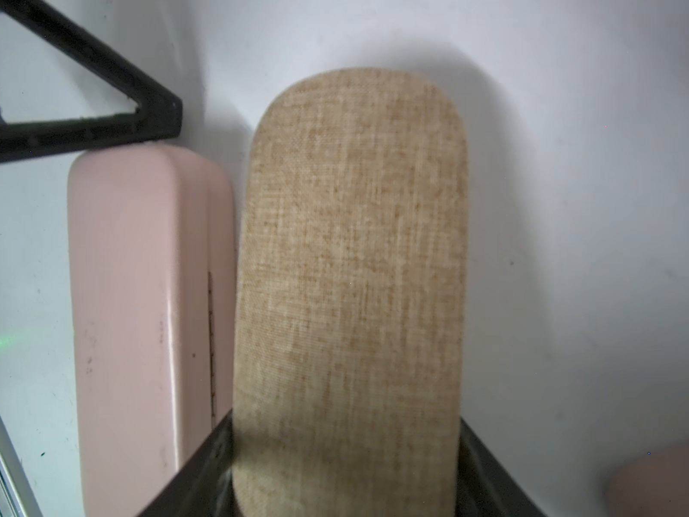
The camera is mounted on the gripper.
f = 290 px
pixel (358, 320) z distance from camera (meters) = 0.068
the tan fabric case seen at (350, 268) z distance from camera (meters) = 0.069
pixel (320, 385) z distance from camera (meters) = 0.069
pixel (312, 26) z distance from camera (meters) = 0.098
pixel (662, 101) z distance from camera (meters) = 0.072
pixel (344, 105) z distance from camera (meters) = 0.071
